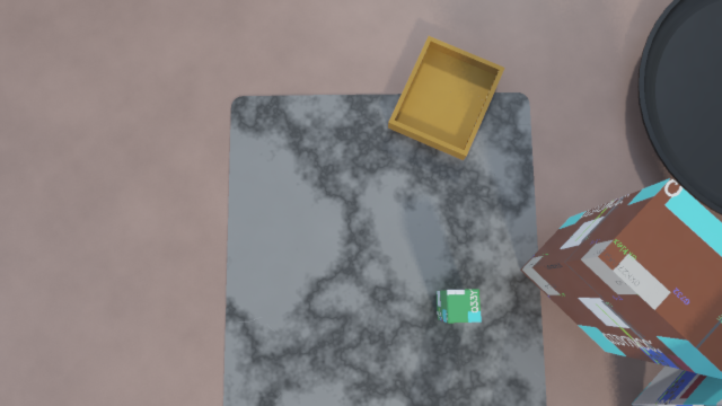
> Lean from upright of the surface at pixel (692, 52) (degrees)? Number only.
90
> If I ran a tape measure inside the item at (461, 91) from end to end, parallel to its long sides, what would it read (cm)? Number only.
7.0
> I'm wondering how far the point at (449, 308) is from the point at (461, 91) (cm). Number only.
17.8
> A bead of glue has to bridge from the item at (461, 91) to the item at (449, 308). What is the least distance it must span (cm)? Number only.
10.0
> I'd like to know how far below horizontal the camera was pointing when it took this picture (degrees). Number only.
81
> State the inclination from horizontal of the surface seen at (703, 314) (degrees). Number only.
0
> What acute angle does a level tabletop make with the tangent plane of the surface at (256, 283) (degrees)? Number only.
0
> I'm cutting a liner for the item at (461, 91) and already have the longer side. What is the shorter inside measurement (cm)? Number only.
5.8
